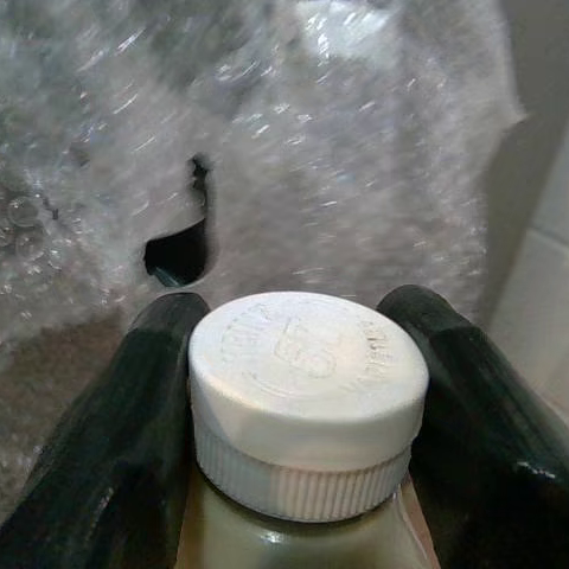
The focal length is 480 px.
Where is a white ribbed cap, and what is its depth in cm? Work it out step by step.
Position in the image: (309, 382)
Opposite edges: (192, 406), (422, 406)
Size in pixels = 422 - 192 = 230 px
Physical size ≈ 3.2 cm
Depth = focal length * physical size / size in pixels = 480 * 3.2 / 230 = 6.7 cm
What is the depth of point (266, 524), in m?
0.07
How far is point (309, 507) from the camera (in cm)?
6.3
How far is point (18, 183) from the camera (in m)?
0.13
